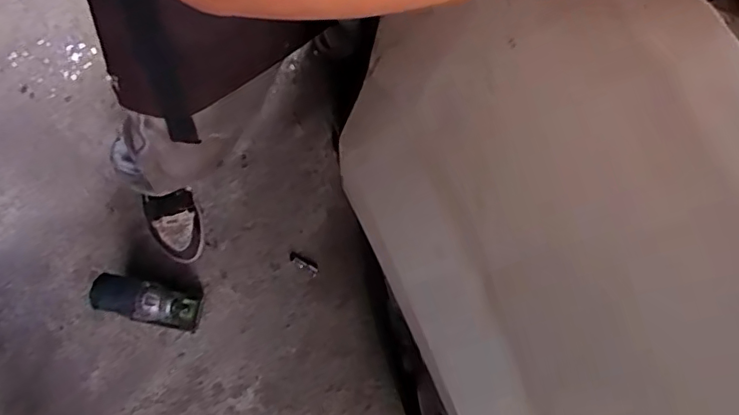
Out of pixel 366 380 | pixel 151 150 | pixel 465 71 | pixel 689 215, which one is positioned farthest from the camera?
pixel 366 380

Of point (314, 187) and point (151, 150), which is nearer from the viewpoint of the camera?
point (151, 150)

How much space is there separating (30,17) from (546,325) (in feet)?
4.380

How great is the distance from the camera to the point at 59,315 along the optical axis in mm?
1099

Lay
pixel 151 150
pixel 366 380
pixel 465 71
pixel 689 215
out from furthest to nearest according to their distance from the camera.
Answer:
pixel 366 380 > pixel 151 150 > pixel 465 71 > pixel 689 215

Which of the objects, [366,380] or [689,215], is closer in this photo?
[689,215]

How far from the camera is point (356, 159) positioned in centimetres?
49.9

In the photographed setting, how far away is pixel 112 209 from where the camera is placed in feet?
3.739

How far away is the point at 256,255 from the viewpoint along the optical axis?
45.29 inches

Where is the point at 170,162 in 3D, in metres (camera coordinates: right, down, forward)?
(-0.249, -0.056, 0.712)

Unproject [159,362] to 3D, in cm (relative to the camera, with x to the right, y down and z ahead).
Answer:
(-41.0, 30.3, 110.7)

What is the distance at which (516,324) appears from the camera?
35.1cm

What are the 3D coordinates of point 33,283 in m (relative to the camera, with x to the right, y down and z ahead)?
(-0.646, 0.146, 1.080)

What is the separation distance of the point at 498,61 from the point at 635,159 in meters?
0.103

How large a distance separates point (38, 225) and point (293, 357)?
0.582 metres

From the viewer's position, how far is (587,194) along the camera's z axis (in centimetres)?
29.4

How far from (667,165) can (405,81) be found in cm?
22.2

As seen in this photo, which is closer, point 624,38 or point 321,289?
point 624,38

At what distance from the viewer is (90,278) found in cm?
111.1

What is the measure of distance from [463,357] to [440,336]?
0.025 m

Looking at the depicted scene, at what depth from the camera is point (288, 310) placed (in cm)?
112.3

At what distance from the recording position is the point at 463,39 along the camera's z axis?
0.368m

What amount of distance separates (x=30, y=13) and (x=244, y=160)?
0.582 metres
